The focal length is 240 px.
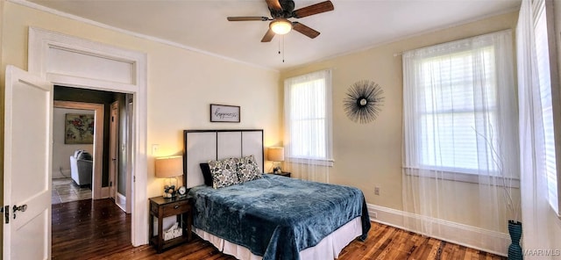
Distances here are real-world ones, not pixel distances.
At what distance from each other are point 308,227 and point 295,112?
270 cm

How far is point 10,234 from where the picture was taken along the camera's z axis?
1.71 meters

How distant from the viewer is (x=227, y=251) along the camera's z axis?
2.54 meters

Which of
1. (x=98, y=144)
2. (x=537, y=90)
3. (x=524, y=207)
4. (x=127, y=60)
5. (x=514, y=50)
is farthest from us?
(x=98, y=144)

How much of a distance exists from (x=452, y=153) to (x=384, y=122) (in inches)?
35.8

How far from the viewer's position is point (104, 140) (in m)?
5.10

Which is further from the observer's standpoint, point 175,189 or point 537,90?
point 175,189

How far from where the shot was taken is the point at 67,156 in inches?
292

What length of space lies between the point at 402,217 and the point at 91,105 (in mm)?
6160

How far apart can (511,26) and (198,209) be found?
4099mm

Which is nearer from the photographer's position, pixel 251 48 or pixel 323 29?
pixel 323 29

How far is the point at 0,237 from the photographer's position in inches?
79.8

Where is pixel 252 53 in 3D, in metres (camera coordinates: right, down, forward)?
(-0.46, -1.23, 3.79)

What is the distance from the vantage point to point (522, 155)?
2086 mm

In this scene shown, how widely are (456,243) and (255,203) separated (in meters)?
2.47

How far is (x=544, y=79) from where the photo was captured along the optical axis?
1.68m

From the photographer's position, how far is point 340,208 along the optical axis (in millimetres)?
2623

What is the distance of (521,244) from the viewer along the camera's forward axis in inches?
92.7

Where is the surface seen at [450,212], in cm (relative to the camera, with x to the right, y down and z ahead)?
(209, 100, 290)

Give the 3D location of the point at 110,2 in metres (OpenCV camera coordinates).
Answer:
(-1.64, -1.23, 2.29)

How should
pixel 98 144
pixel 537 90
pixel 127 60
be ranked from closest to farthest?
1. pixel 537 90
2. pixel 127 60
3. pixel 98 144

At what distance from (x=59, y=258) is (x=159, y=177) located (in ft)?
4.14

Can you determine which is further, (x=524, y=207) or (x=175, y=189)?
(x=175, y=189)
